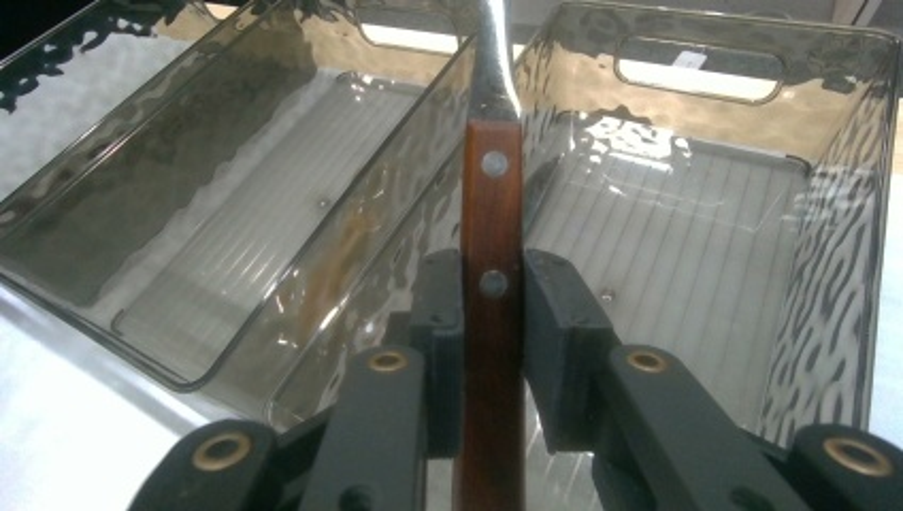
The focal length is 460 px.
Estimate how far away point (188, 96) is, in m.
0.285
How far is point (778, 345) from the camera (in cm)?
20.3
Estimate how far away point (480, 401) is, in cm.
8.5
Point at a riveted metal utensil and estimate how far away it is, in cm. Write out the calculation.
Location: (490, 213)
Edges: (463, 255), (520, 255)
Size in the image = 520 − 463 = 57 px
Actual size ≈ 1.1 cm
Distance from the camera = focal length × actual size ÷ size in the image = 460 × 1.1 ÷ 57 = 8.9 cm
